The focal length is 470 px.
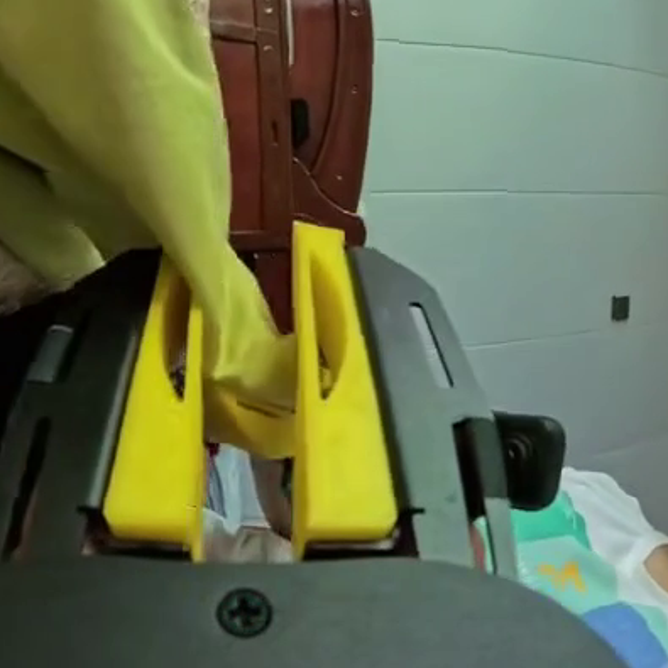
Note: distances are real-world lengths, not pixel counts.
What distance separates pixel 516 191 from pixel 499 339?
740mm

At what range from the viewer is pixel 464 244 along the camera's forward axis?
2.26m

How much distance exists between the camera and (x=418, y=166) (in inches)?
84.13

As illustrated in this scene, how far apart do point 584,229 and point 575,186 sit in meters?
0.23

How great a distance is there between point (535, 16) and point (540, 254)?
1.30 m

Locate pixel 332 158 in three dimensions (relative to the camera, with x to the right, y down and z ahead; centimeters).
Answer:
(0.6, -75.3, 195.8)

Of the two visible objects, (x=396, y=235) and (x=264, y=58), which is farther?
(x=396, y=235)

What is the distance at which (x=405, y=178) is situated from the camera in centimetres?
213.6

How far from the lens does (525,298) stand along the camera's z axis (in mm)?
2388

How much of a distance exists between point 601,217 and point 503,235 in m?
0.67

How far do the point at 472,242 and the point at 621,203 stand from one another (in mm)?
1025

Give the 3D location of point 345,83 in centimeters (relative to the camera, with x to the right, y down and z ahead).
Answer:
(8.1, -109.5, 191.2)

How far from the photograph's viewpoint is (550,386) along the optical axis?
2.54 metres

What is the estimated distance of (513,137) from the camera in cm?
220.2

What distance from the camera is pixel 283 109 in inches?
65.99

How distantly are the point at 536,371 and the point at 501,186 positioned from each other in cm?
98.7

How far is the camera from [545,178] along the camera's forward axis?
2.28m

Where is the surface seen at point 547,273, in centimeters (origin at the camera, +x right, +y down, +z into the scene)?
(112.7, -28.0, 238.8)

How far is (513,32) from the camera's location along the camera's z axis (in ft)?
6.89
